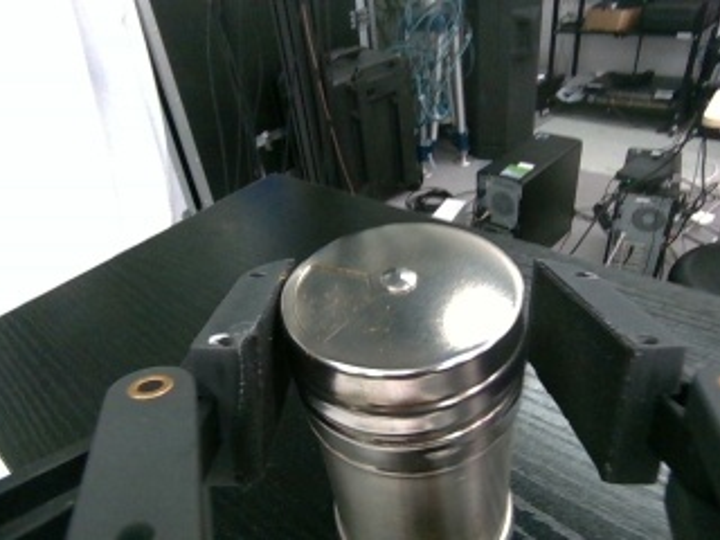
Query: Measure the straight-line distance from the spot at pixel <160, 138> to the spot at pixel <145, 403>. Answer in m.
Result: 1.801
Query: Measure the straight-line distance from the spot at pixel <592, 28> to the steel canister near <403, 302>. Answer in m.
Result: 2.989
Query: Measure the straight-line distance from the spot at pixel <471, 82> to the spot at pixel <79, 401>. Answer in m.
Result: 2.321
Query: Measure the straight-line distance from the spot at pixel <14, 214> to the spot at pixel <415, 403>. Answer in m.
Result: 1.770
